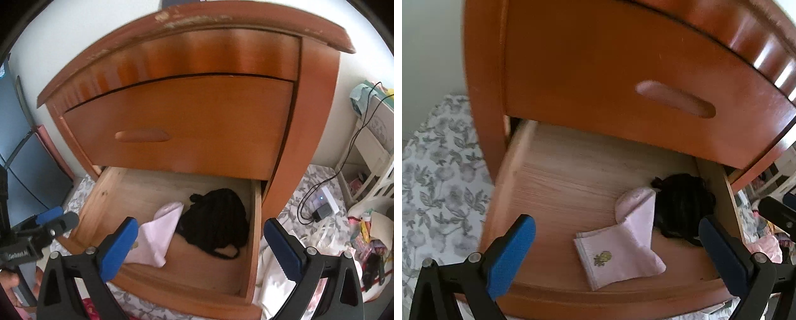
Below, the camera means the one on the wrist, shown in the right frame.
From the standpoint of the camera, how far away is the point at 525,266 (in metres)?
0.198

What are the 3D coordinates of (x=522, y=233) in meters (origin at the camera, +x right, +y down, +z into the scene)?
(-0.043, 0.039, 0.095)

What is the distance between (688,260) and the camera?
9.84 inches

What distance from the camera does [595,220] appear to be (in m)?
0.262

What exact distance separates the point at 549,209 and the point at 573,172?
0.072 metres

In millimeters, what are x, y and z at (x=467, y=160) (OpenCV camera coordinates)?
(-353, 2, 430)

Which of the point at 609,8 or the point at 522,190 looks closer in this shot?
the point at 609,8

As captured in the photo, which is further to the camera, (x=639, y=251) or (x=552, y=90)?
(x=639, y=251)

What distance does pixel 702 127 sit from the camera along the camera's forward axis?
202 millimetres

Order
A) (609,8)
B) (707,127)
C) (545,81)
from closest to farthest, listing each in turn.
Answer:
1. (609,8)
2. (545,81)
3. (707,127)

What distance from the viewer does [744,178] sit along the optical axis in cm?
27.6

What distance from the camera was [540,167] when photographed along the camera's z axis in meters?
0.287

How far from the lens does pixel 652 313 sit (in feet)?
0.400

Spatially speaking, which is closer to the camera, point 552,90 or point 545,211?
point 552,90

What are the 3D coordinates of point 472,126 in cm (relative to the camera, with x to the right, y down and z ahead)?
(-38.7, -10.0, 49.5)

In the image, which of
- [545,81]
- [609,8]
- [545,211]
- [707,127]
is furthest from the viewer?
[545,211]

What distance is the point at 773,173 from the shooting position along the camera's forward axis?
737mm

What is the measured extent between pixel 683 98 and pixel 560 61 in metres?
0.125

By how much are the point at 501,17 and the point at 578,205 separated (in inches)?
9.65

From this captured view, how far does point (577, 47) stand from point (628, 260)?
240mm

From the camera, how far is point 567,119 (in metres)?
0.205

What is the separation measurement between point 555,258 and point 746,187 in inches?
32.48

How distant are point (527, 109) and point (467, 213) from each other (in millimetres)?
328
